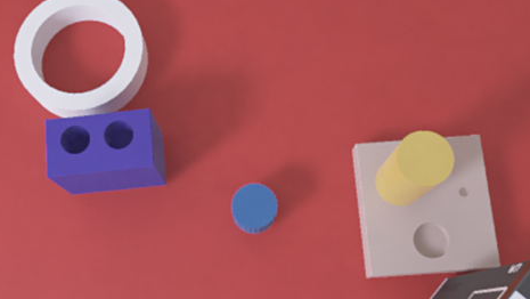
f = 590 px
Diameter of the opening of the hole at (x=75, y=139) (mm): 21 mm
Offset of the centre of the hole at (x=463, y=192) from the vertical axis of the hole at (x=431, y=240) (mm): 44 mm
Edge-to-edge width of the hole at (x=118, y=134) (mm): 21 mm
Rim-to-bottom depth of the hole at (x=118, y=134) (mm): 20 mm
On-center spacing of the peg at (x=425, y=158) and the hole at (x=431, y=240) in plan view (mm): 48 mm
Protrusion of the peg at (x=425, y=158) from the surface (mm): 66 mm
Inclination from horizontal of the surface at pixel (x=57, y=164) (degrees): 0°
